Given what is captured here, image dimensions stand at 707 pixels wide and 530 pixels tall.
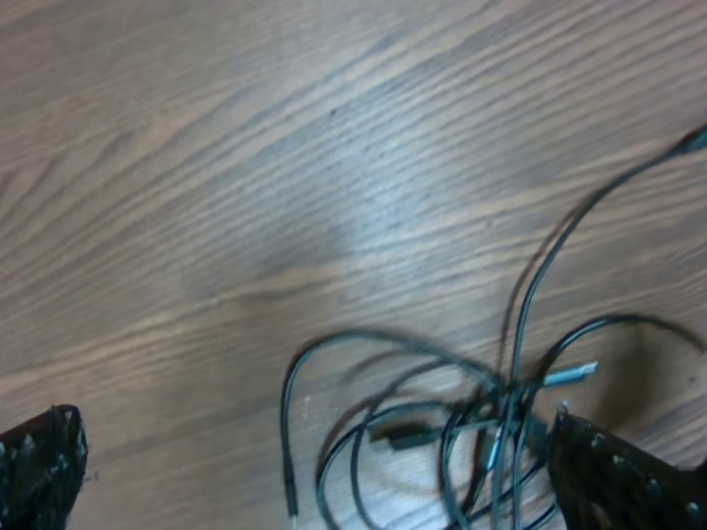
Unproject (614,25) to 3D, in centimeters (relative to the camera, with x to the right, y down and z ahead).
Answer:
(16.4, -15.1, 30.9)

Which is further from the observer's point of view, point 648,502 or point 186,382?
point 186,382

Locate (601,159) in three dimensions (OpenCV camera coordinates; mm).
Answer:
(158, -67, 313)

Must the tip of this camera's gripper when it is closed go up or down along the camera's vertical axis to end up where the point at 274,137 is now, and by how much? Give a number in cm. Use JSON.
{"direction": "up", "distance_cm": 11.5}

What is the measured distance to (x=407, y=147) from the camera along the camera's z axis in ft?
1.007

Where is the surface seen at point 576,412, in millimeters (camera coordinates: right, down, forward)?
(146, 97, 321)

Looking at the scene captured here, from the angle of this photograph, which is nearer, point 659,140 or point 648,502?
point 648,502

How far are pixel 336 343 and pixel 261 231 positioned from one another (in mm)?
87

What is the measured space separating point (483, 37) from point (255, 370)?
0.845 ft

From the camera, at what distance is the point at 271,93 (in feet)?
0.988

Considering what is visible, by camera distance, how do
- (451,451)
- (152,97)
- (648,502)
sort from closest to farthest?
(648,502), (152,97), (451,451)

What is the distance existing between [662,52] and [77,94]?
1.223ft

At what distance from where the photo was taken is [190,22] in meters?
0.297

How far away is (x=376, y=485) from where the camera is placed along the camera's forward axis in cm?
31.7

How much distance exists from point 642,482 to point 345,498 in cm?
27.9

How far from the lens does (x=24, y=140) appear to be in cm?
29.5

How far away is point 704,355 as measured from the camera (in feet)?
1.060

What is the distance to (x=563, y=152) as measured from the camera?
1.023ft

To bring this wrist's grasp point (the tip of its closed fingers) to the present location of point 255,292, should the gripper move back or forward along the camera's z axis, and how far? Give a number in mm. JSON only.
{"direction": "forward", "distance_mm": 212}

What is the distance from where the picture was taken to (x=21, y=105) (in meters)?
0.294

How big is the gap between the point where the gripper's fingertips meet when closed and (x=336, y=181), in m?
0.228

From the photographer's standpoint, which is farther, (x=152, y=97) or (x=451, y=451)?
(x=451, y=451)

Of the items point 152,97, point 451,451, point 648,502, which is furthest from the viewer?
point 451,451

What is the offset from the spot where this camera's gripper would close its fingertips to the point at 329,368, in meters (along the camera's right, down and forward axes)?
(-0.010, 0.034, 0.217)

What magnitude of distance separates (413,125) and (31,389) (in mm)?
304

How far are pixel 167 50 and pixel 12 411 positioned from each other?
0.847 feet

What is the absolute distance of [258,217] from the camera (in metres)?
0.305
